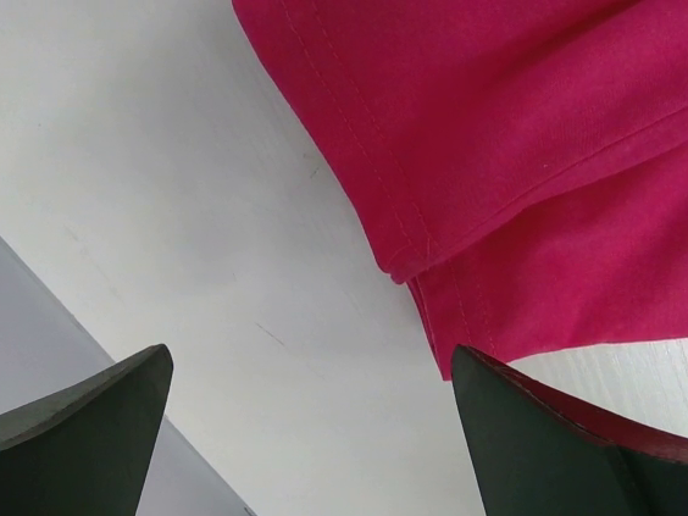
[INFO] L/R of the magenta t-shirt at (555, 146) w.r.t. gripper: Right.
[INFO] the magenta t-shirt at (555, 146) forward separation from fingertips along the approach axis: 0.027 m.
